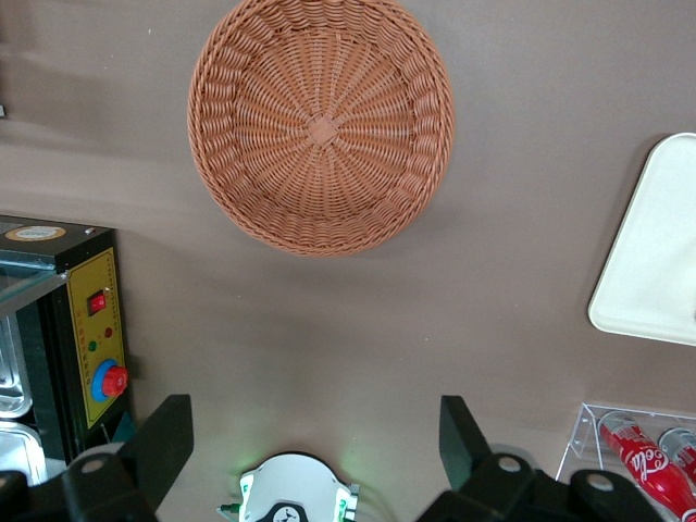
Prompt: From the viewpoint of this shot, is the spot at (5, 343) under 130 centimeters away? Answer in JSON.
Response: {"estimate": true}

Prompt: camera to the spot at (114, 61) distance pls
Answer in cm. Answer in JSON.
Response: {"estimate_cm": 50.0}

Prompt: distance from camera to the spot at (524, 112) in cm? Answer in JSON.
Response: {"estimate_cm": 49.2}

